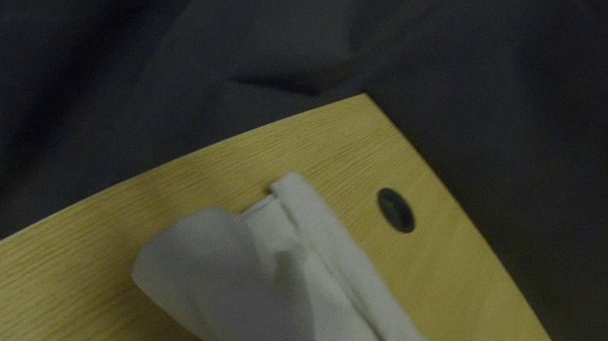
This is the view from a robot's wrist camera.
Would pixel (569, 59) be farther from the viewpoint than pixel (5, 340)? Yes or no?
Yes.
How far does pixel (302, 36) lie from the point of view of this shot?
0.391 metres.
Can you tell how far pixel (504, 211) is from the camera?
0.453 metres.
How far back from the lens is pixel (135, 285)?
0.184 metres.
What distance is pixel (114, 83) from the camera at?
0.434 metres.
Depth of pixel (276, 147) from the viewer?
0.343 metres.
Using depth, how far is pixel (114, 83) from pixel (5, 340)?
0.393 metres.
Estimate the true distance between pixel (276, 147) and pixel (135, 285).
0.197 metres.
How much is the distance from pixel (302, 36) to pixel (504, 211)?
0.352 metres.
